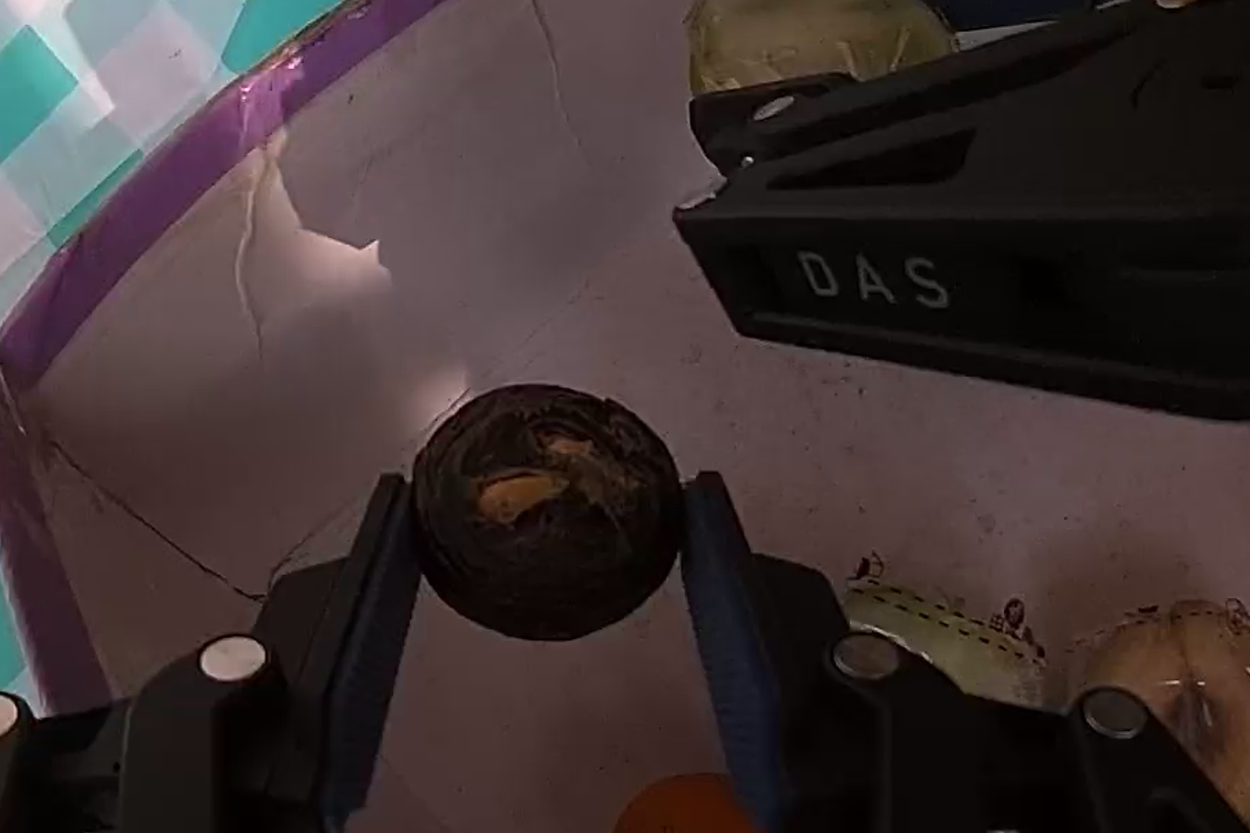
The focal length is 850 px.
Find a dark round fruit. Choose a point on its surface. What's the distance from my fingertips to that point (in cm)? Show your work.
Where the fingertips would meet: at (552, 511), depth ≈ 13.1 cm
Dark round fruit: at (543, 513), depth ≈ 10.7 cm
Ahead = object depth - fingertip depth = 10.7 - 13.1 = -2.4 cm
Right of the fingertips ≈ -0.1 cm
Down from the fingertips ≈ -0.6 cm
Total distance = √(ahead² + right² + down²) = √((-2.4)² + (-0.1)² + (-0.6)²) = 2.5 cm
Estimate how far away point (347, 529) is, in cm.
21.8
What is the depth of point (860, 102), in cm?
8.9
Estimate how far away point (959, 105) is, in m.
0.077
